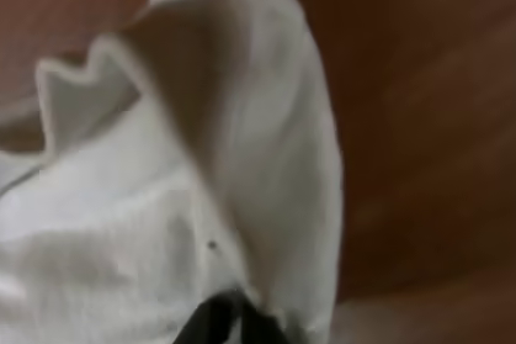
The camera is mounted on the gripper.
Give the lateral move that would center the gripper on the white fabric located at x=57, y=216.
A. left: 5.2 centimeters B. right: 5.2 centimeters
A
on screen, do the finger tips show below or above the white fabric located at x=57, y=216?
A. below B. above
A
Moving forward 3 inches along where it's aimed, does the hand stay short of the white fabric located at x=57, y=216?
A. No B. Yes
A
